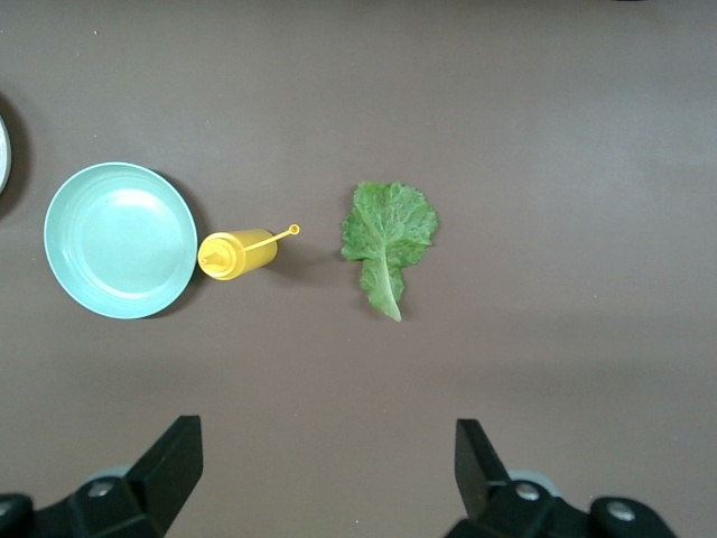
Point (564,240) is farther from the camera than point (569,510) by 445 millimeters.
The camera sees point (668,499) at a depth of 588 millimeters.
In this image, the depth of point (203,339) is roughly 584 millimeters.
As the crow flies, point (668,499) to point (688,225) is 372 millimeters.
